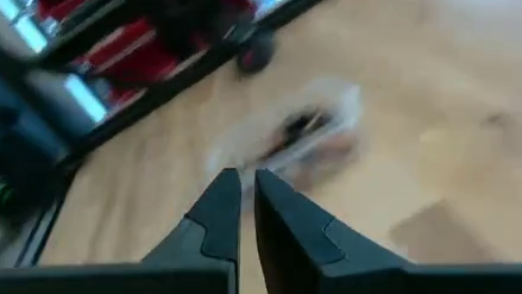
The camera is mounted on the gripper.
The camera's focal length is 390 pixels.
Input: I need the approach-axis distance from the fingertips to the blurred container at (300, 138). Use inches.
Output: approximately 11 inches
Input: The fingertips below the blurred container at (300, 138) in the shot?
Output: yes
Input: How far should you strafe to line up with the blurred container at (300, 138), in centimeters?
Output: right by 7 centimeters
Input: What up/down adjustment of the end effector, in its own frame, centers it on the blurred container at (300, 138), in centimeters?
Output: down by 10 centimeters
